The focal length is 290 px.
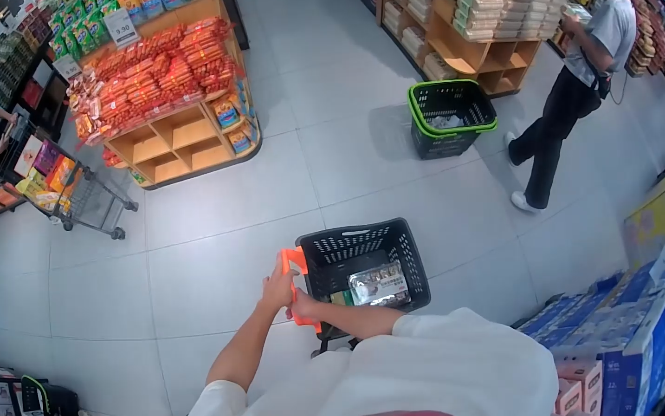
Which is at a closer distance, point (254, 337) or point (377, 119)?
point (254, 337)

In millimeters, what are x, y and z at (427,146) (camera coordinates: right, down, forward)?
(573, -346, 1609)

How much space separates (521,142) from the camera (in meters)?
1.794

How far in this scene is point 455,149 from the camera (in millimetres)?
1749

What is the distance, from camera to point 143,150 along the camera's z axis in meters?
1.377

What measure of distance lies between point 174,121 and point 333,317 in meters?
1.539

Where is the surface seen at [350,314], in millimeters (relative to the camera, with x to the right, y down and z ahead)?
(43, 221, 574)

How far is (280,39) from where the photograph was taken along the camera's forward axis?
86.19 inches

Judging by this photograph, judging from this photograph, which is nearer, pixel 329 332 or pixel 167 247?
pixel 329 332

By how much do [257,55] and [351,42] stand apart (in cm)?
82.3

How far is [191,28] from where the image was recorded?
1013 millimetres

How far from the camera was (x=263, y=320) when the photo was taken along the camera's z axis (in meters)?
0.567

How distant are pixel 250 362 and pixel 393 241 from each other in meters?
0.968

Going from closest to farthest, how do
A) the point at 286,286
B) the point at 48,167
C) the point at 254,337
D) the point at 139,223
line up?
the point at 254,337 → the point at 286,286 → the point at 48,167 → the point at 139,223

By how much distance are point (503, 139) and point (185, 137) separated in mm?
2161

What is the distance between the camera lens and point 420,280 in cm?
109.7

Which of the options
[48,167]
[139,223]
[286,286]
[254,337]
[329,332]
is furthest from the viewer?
[139,223]

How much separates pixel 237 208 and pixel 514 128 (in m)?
2.076

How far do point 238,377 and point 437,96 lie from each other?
1720 millimetres

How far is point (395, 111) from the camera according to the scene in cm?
199.9

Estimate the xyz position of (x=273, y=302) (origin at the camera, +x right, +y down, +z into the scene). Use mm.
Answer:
(-129, 220, 627)

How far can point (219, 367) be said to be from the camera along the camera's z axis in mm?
422

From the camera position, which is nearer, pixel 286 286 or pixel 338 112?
pixel 286 286
